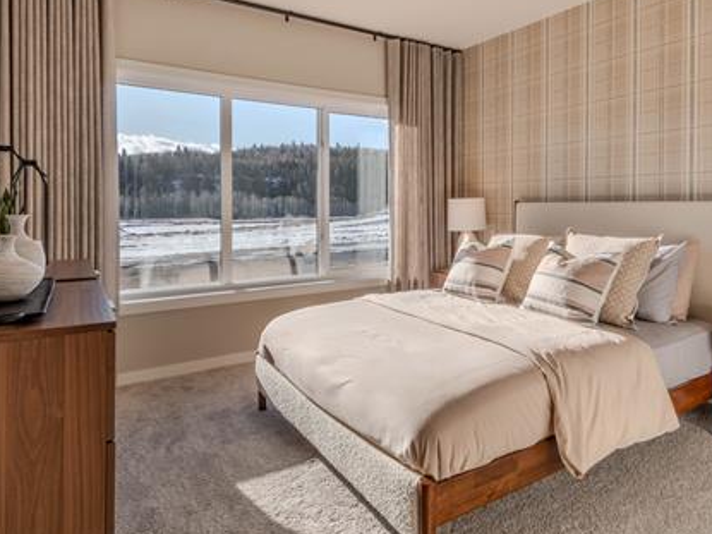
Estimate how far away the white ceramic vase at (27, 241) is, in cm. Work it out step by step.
Edges: (28, 214), (41, 268)
True size ≈ 19.2 cm
Size in the image = √((41 - 28)² + (268 - 214)²) = 56 px
Focal length ≈ 520 px
Distance = focal length × true size / size in the image = 520 × 19.2 / 56 = 178.3 cm
